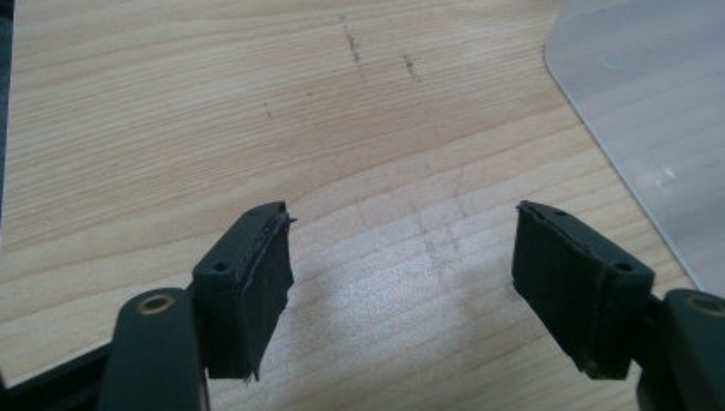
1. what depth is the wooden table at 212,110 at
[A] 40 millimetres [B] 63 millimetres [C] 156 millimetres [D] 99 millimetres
C
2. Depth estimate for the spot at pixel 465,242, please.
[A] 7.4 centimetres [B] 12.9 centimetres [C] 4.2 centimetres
B
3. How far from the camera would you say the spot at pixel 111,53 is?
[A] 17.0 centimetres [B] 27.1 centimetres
A
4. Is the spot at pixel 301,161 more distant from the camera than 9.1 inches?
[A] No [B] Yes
A
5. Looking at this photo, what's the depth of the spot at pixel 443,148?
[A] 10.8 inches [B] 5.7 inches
B
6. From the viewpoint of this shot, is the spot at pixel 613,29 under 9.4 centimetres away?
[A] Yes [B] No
B
